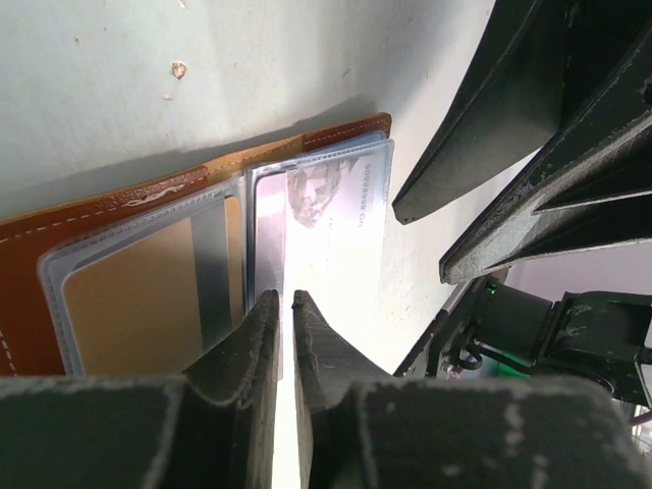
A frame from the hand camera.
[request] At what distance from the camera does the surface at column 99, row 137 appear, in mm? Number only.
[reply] 92
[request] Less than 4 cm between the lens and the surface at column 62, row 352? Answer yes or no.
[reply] no
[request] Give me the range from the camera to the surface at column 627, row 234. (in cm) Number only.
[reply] 15.9
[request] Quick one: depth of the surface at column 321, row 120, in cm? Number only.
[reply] 15.7
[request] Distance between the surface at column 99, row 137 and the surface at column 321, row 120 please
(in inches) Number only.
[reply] 3.3
